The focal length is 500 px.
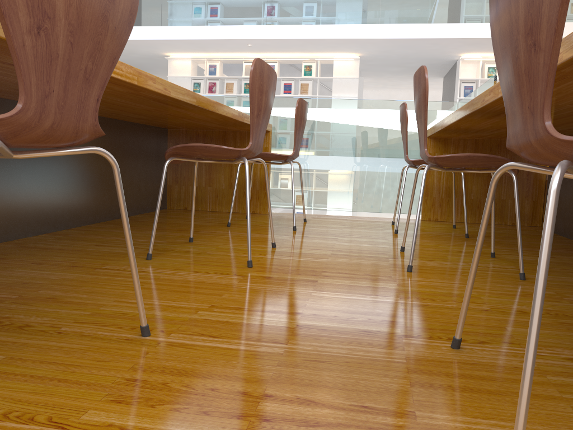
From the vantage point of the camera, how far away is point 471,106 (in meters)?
1.80

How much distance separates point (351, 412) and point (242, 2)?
330 inches

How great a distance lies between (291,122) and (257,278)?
2.10 metres

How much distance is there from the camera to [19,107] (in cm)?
65

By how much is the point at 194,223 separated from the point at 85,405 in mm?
2090

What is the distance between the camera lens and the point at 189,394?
74 cm

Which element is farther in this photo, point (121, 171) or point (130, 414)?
point (121, 171)

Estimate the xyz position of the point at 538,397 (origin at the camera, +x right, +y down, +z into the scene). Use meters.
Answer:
(0.39, 0.29, 0.78)

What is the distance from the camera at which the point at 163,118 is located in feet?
8.55

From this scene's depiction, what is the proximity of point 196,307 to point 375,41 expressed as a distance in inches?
296

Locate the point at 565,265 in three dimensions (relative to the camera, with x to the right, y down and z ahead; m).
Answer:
(1.07, 0.19, 1.91)

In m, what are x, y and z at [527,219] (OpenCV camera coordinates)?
(1.58, 0.03, 3.24)

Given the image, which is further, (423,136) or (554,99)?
(423,136)

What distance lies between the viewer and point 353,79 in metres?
9.02

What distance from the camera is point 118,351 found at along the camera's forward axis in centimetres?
90

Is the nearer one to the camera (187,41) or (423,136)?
(423,136)

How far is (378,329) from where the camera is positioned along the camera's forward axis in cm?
107

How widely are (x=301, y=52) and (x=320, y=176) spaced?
19.8ft

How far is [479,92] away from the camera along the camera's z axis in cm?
542

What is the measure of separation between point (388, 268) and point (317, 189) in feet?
5.82

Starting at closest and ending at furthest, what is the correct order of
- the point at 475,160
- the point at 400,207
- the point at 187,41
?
the point at 475,160, the point at 400,207, the point at 187,41

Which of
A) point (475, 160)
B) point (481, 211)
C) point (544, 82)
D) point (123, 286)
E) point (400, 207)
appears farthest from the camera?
point (481, 211)

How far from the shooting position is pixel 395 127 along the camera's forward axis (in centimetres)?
336
